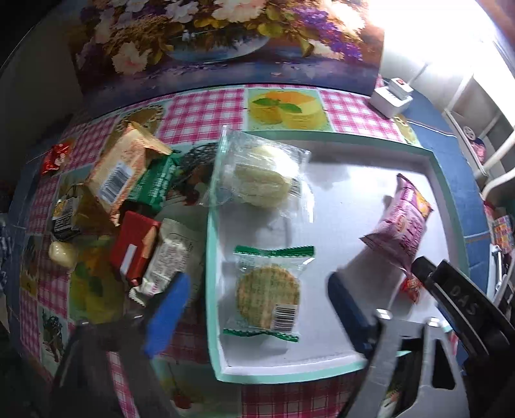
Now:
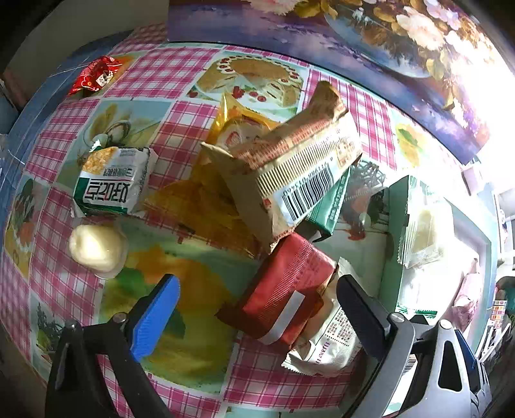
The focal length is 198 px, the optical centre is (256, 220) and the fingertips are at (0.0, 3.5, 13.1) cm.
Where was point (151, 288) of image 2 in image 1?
[87, 269]
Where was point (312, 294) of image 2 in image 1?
[140, 245]
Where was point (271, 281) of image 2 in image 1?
[119, 243]
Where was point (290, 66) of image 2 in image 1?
[159, 104]
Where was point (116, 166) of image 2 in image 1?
[66, 209]
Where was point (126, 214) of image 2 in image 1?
[72, 231]
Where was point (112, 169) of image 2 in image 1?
[64, 211]
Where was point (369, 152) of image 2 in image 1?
[208, 137]
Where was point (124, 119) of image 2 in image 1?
[73, 183]
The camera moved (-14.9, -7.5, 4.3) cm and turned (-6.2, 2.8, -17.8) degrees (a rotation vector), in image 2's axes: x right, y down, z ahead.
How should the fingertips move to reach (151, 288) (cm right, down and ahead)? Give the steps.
In image 1: (87, 269)
Lens distortion: too large to triangulate
Depth by eye: about 12.3 cm
Right of the camera: about -7.7 cm
Down from the camera: about 4.9 cm
Offset = (right, down, depth) - fingertips = (-7.7, 4.9, 12.3) - (0.0, 3.5, 13.1) = (-7.7, 1.4, -0.8) cm
Between the fingers? no
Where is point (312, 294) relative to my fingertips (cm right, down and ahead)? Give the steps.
In image 1: (140, 245)
Lens distortion: too large to triangulate
Depth by eye: about 11.2 cm
Right of the camera: about 3.4 cm
Down from the camera: about 4.5 cm
Offset = (right, down, depth) - fingertips = (3.4, 4.5, 11.2) - (0.0, 3.5, 13.1) = (3.4, 1.0, -1.9) cm
Between the fingers? maybe
